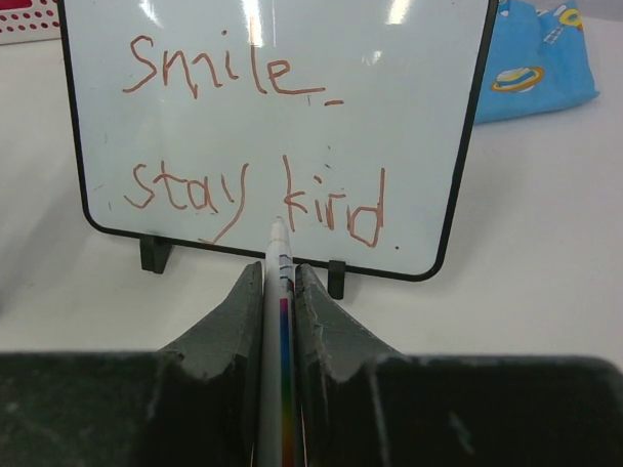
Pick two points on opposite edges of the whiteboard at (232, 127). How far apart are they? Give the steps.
Real size ≈ 29.3 cm
Edge pixels: (74, 127), (469, 127)
Apparent size = 469 − 74 = 395 px
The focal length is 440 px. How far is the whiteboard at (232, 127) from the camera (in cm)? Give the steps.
Distance from the camera = focal length × real size ÷ apparent size = 440 × 29.3 ÷ 395 = 32.6 cm
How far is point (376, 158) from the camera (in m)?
0.305
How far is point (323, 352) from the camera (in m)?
0.076
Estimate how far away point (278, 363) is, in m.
0.104
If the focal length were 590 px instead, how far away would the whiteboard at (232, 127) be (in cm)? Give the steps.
Distance from the camera = focal length × real size ÷ apparent size = 590 × 29.3 ÷ 395 = 43.8 cm
